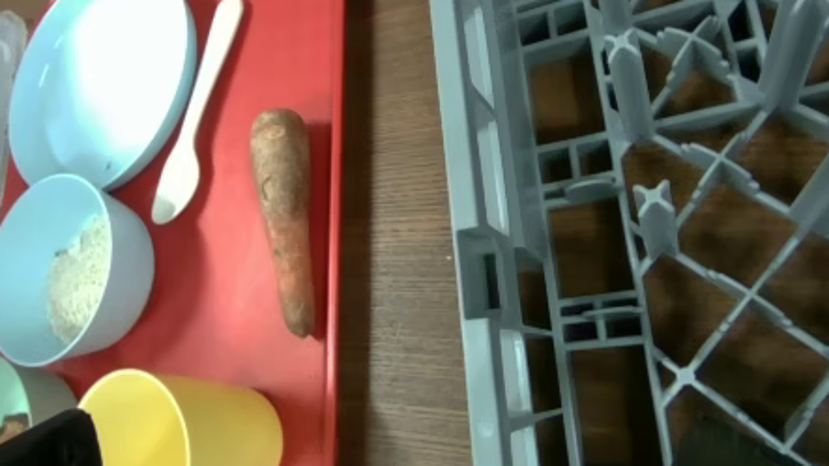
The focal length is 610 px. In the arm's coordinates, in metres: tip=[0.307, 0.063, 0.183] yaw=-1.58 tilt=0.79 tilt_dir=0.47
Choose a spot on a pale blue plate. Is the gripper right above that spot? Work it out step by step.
Pale blue plate: at (100, 96)
Where the gripper would land: (568, 402)
Offset right in the picture ≈ -0.329 m
Offset up in the picture ≈ 0.211 m
Picture right, in the arm's axes = (cos(yaw), sin(yaw)) = (cos(-1.58), sin(-1.58)) = (-0.009, -1.000)
Picture up, in the arm's axes = (-sin(yaw), cos(yaw)) = (1.000, -0.009)
Move = offset right * picture right + offset up * picture up = -0.329 * (-0.009, -1.000) + 0.211 * (1.000, -0.009) = (0.214, 0.327) m
Goal = tip + move = (0.307, 0.063) + (0.214, 0.327) = (0.521, 0.390) m
Length of the move = sqrt(0.214^2 + 0.327^2) = 0.391 m
Lined up (within 0.02 m)? 0.391 >= 0.02, so no
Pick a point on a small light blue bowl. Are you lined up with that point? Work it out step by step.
Small light blue bowl: at (62, 203)
Where the gripper would land: (568, 402)
Offset right in the picture ≈ -0.307 m
Offset up in the picture ≈ 0.116 m
Picture right, in the arm's axes = (cos(yaw), sin(yaw)) = (cos(-1.58), sin(-1.58)) = (-0.009, -1.000)
Picture up, in the arm's axes = (-sin(yaw), cos(yaw)) = (1.000, -0.009)
Move = offset right * picture right + offset up * picture up = -0.307 * (-0.009, -1.000) + 0.116 * (1.000, -0.009) = (0.119, 0.306) m
Goal = tip + move = (0.307, 0.063) + (0.119, 0.306) = (0.426, 0.369) m
Length of the move = sqrt(0.119^2 + 0.306^2) = 0.328 m
Lined up (within 0.02 m)? 0.328 >= 0.02, so no
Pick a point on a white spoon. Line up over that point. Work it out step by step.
White spoon: at (182, 173)
Where the gripper would land: (568, 402)
Offset right in the picture ≈ -0.231 m
Offset up in the picture ≈ 0.134 m
Picture right, in the arm's axes = (cos(yaw), sin(yaw)) = (cos(-1.58), sin(-1.58)) = (-0.009, -1.000)
Picture up, in the arm's axes = (-sin(yaw), cos(yaw)) = (1.000, -0.009)
Move = offset right * picture right + offset up * picture up = -0.231 * (-0.009, -1.000) + 0.134 * (1.000, -0.009) = (0.136, 0.230) m
Goal = tip + move = (0.307, 0.063) + (0.136, 0.230) = (0.443, 0.293) m
Length of the move = sqrt(0.136^2 + 0.230^2) = 0.267 m
Lined up already (within 0.02 m)? 0.267 >= 0.02, so no
